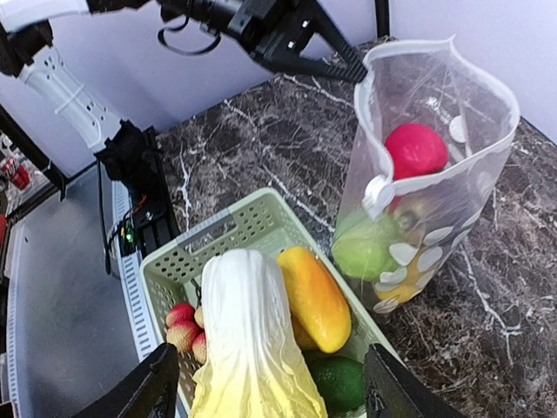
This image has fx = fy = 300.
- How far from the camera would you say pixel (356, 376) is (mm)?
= 258
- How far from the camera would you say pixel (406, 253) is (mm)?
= 229
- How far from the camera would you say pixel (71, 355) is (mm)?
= 393
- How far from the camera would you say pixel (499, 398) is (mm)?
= 234
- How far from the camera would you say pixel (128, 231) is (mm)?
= 514
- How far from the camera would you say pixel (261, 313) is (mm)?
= 226
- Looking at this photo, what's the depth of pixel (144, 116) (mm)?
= 671
